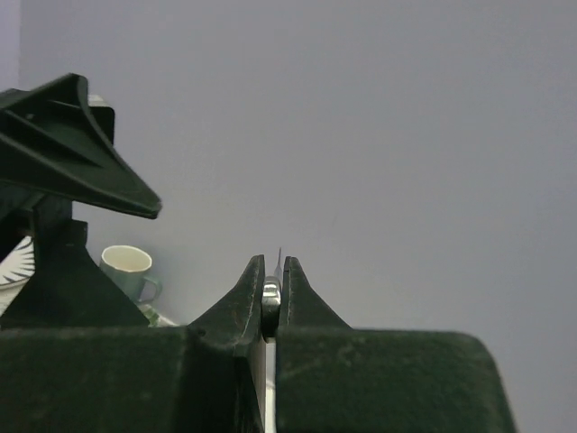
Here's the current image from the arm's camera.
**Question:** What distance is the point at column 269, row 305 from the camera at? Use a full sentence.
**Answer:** The camera's distance to the point at column 269, row 305 comes out to 3.8 inches.

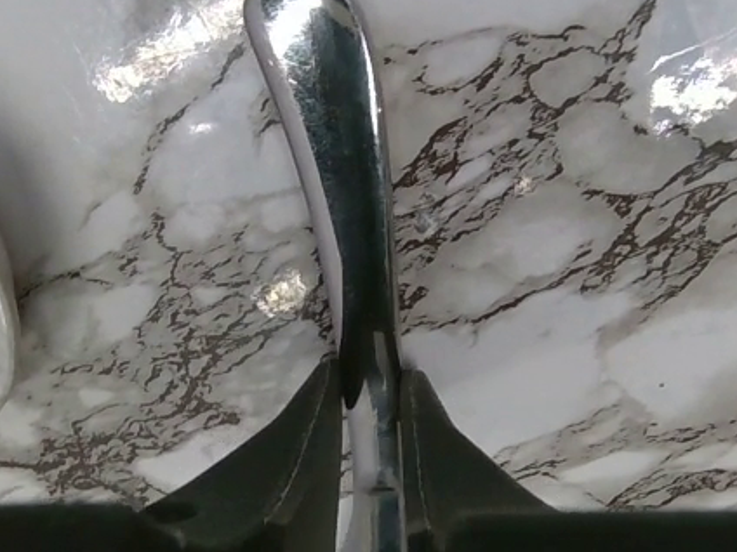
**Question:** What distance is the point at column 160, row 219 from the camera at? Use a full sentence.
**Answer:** The camera's distance to the point at column 160, row 219 comes out to 5.3 inches.

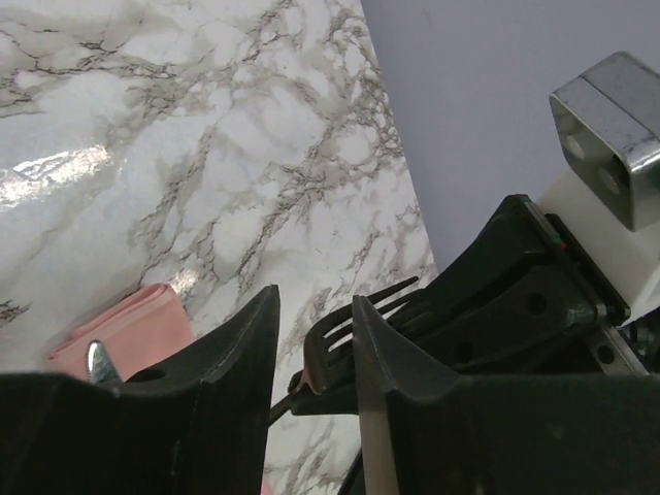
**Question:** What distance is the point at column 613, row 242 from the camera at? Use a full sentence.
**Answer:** The camera's distance to the point at column 613, row 242 comes out to 5.5 inches.

